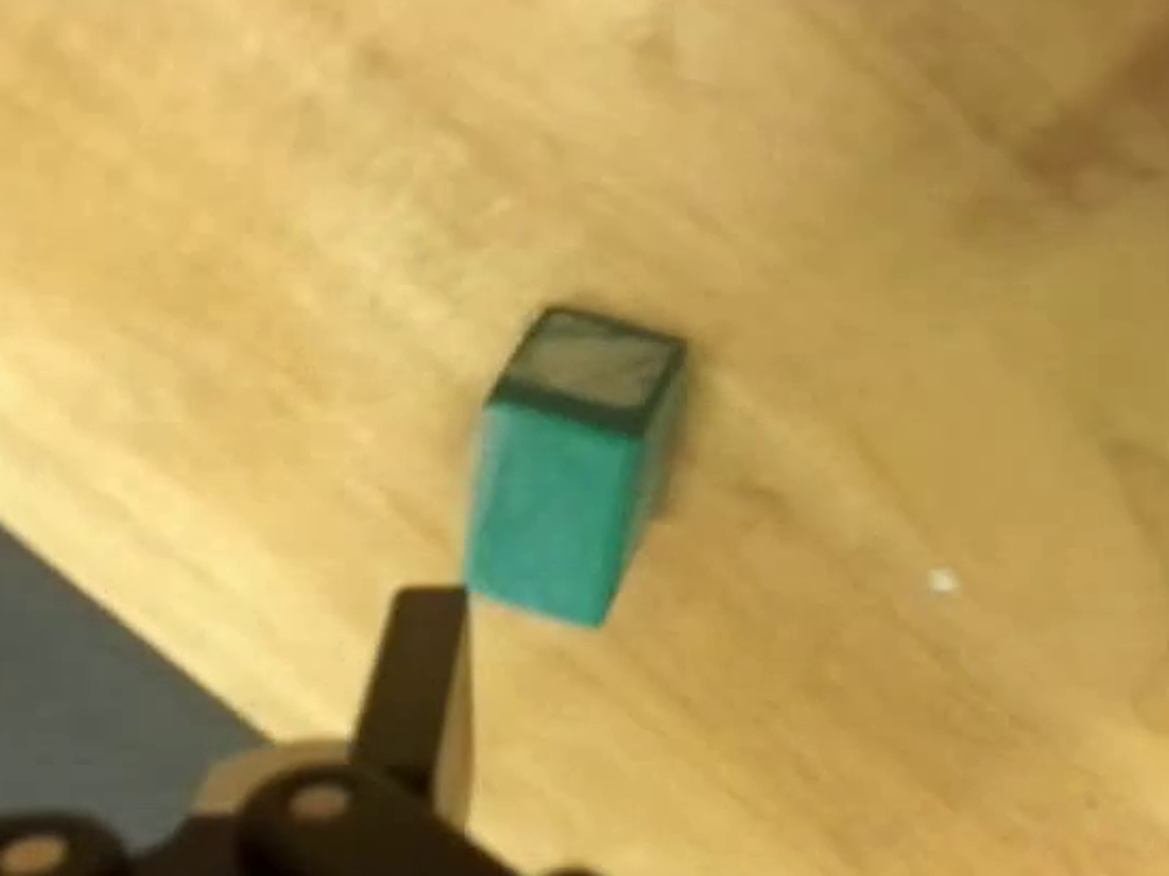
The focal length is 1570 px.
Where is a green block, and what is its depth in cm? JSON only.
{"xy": [585, 403], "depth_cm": 26.0}
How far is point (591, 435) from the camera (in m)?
0.255
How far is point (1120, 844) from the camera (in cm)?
32.1
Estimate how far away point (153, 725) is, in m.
0.373
